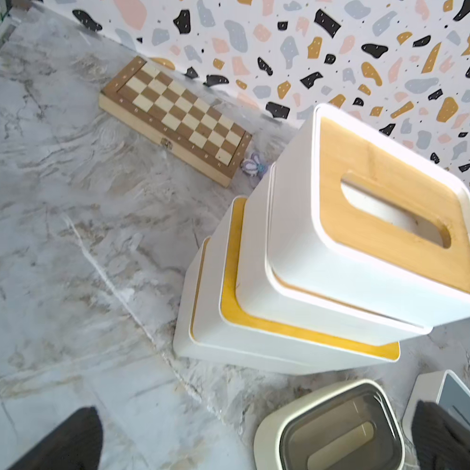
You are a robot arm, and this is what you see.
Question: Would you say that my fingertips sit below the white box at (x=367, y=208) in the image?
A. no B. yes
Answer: B

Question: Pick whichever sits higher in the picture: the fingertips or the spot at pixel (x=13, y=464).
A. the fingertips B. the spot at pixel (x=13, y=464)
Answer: A

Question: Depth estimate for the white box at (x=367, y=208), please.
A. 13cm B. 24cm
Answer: B

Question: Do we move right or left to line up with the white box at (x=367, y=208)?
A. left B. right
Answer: B

